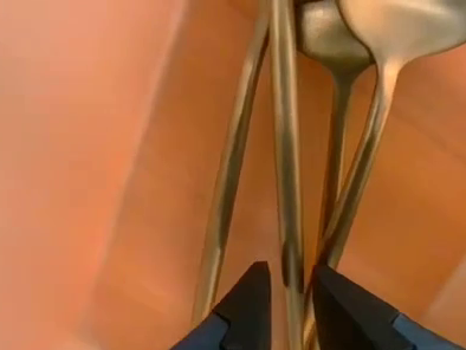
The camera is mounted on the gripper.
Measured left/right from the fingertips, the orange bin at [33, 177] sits 3 in to the left.
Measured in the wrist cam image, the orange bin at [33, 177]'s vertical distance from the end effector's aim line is 1 in up.
